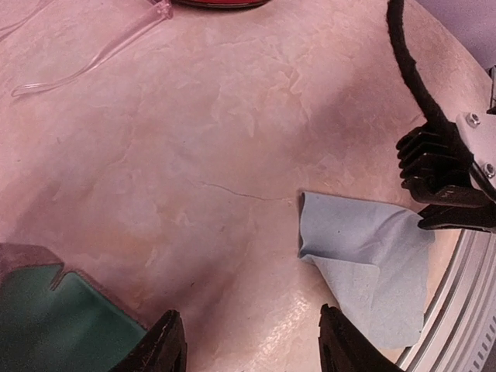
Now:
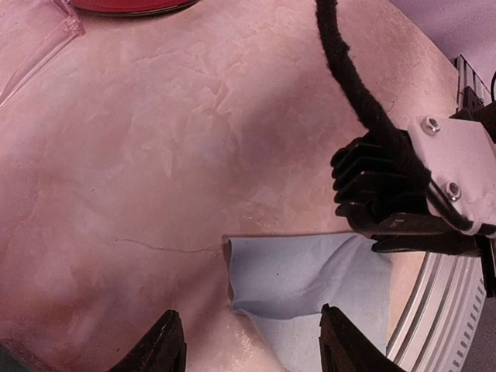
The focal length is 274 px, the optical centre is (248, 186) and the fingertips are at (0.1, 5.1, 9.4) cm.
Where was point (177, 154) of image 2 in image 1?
[259, 120]
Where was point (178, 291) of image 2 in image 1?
[255, 232]
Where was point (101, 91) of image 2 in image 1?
[191, 65]
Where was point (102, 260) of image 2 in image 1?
[188, 201]
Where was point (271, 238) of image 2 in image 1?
[336, 197]
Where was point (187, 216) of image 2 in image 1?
[267, 170]
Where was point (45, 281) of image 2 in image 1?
[129, 217]
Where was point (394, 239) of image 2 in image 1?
[439, 216]
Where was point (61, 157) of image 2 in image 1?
[155, 113]
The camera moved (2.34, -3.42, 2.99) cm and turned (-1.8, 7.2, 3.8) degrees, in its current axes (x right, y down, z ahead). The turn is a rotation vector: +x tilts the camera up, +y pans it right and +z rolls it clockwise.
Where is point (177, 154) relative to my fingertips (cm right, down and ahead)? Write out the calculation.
In image 1: (259, 120)
Lens distortion: small
Corrected for the turn = (259, 120) rotated by (1.8, -7.2, -3.8) degrees = (220, 111)
Disparity in x = 220 − 177 = 43 px
Pixels from centre = 220 − 248 = -28 px
Depth = (focal length × move right − pixels from centre × move ahead) ÷ disparity = (274 × 2.34 − (-28) × 2.99) ÷ 43 = (641.16 − (-83.72)) ÷ 43 = 724.88 ÷ 43 = 16.9 cm
Right of the camera = (x − centre x) × depth ÷ focal length = (177 − 248) × 16.9 ÷ 274 = -4.4 cm
Down from the camera = (y − centre y) × depth ÷ focal length = (154 − 186) × 16.9 ÷ 274 = -2.0 cm
From the fingertips = (right, down, depth) − fingertips = (-4.4, -2.0, 16.9) − (0.1, 5.1, 9.4) = (-4.5, -7.1, 7.5) cm
Between the fingers? no
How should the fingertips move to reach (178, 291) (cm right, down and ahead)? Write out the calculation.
In image 1: (255, 232)
Lens distortion: too large to triangulate
Estimated depth ≈ 14.2 cm
Right of the camera ≈ -3.9 cm
Down from the camera ≈ 5.8 cm
From the fingertips = (right, down, depth) − fingertips = (-3.9, 5.8, 14.2) − (0.1, 5.1, 9.4) = (-4.0, 0.7, 4.8) cm
Between the fingers? no
